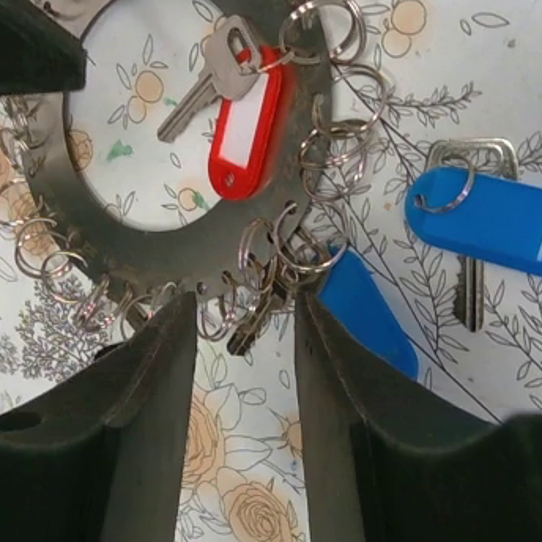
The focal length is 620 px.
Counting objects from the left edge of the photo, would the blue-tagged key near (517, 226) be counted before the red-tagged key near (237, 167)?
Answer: No
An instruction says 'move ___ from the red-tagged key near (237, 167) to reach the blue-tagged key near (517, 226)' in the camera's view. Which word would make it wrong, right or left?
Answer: Left
